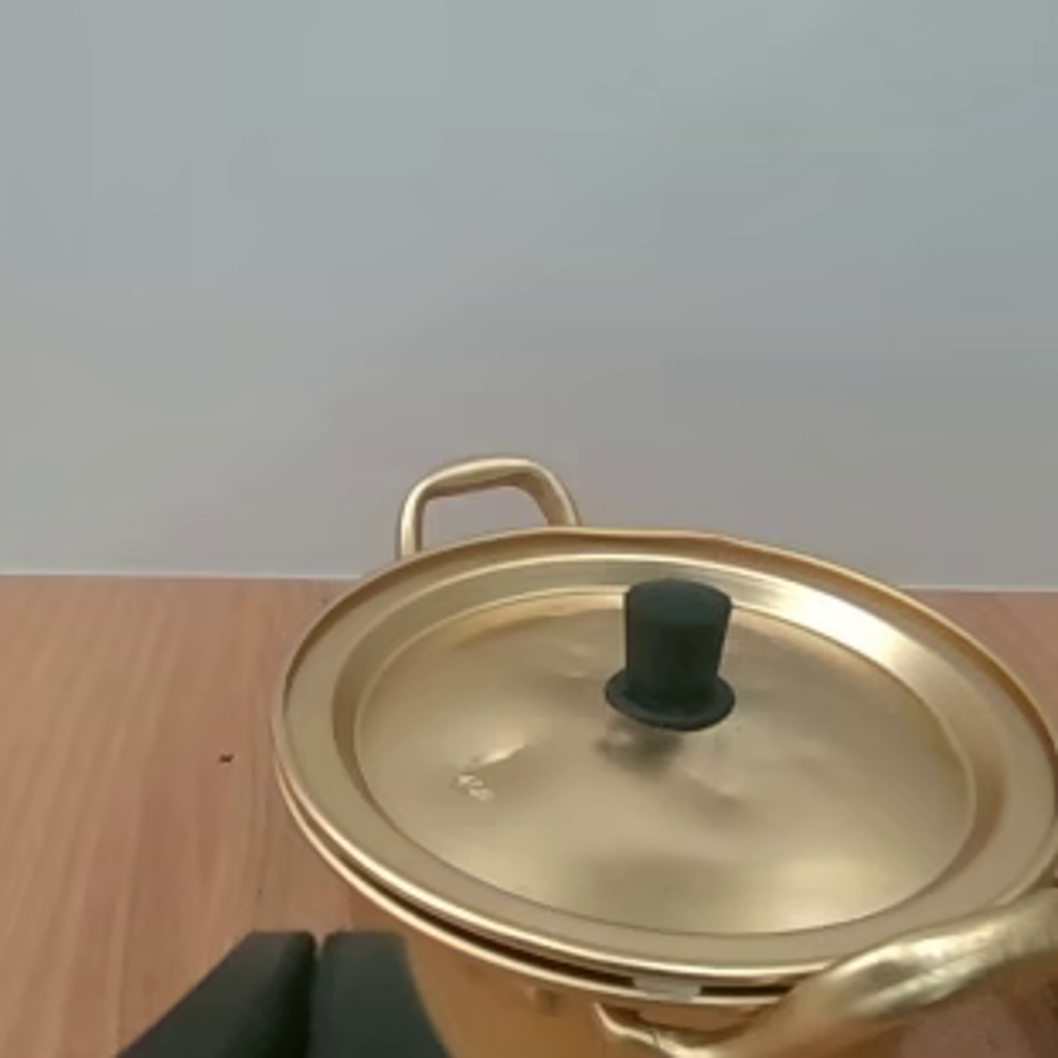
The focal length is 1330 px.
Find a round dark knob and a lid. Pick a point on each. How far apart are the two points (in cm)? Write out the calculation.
Round dark knob: at (671, 688), depth ≈ 27.7 cm
Lid: at (695, 756), depth ≈ 26.8 cm
Gap across the image ≈ 1.4 cm
Depth gap = 27.7 - 26.8 = 0.9 cm
Straight-line distance = √(gap across the image² + depth gap²) = √(1.4² + 0.9²) = 1.7 cm
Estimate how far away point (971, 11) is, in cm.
40.1
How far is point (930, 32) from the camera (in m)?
0.404
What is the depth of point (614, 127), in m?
0.416
